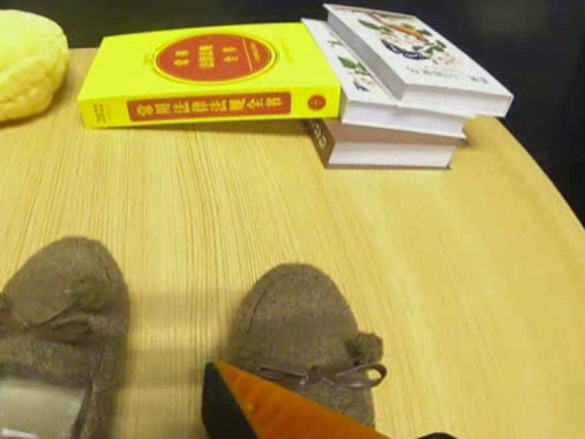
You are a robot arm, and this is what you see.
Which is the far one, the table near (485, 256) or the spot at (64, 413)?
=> table near (485, 256)
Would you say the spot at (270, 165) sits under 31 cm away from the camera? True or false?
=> False.
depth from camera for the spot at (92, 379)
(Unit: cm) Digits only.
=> 18.6
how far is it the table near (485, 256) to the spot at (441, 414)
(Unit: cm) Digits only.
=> 16.8
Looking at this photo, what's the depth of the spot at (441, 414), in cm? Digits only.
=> 27.7
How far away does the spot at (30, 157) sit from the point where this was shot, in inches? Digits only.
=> 14.7
